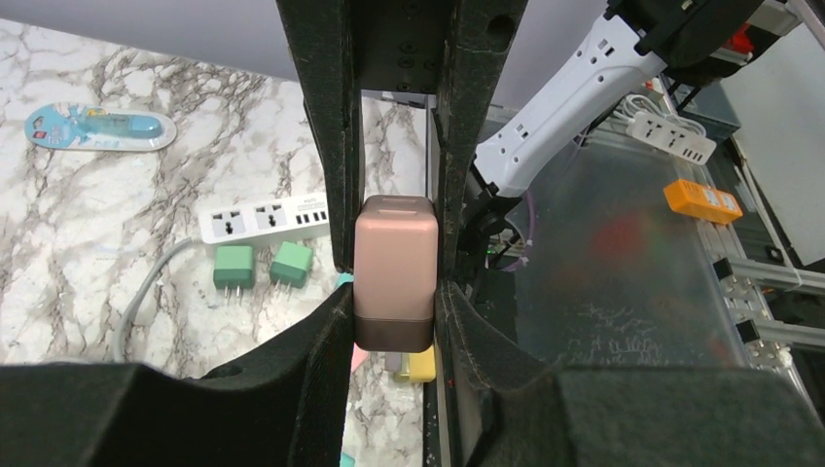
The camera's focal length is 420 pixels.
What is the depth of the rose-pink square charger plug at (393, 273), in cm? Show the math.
Real span ≈ 2.6 cm
Edges: (354, 272), (436, 275)
Span in the image = √((436 − 354)² + (275 − 272)²) = 82 px
Depth = focal length × real span ÷ span in the image = 420 × 2.6 ÷ 82 = 13.3 cm
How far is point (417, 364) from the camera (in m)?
0.473
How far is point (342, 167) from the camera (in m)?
0.129
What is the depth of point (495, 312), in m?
0.558
